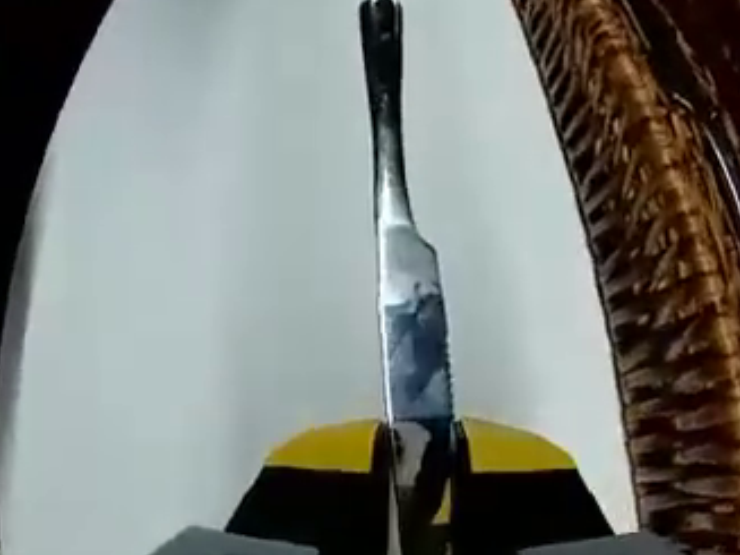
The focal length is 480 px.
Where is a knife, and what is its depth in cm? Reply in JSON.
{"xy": [424, 438], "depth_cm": 10.9}
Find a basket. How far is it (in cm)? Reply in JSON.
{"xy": [727, 449], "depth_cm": 7.5}
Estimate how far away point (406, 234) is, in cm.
14.3
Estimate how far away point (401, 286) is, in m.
0.136
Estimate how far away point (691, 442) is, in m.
0.089
